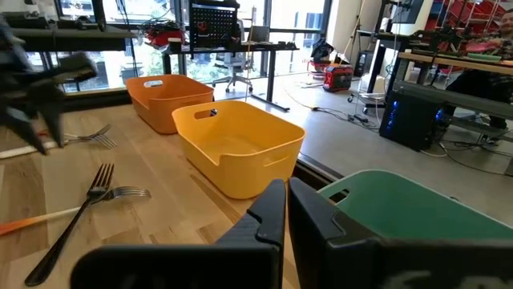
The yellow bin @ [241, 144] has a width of 20.8 centimeters.
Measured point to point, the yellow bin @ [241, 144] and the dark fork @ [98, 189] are 24.4 centimeters apart.
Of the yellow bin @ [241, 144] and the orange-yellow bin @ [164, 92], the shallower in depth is the yellow bin.
